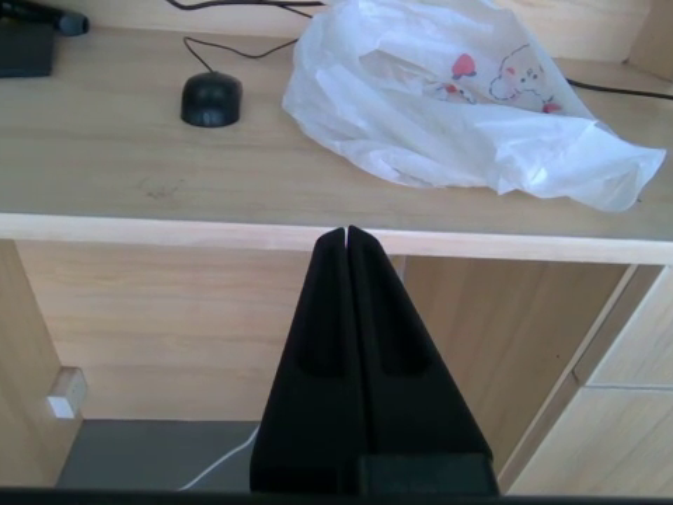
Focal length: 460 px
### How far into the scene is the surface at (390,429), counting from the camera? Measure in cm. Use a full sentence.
Measured from the camera, the surface at (390,429) is 6.5 cm away.

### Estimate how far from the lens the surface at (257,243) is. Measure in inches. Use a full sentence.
The distance from the camera to the surface at (257,243) is 10.5 in.

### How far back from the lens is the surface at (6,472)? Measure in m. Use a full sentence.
The surface at (6,472) sits 0.812 m from the camera.

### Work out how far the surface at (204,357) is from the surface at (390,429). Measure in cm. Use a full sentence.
The actual distance between the surface at (204,357) and the surface at (390,429) is close to 101.3 cm.

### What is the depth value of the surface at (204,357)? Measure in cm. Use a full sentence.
Along the camera's viewing axis, the surface at (204,357) is 100.7 cm out.

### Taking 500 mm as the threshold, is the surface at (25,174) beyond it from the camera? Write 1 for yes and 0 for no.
0

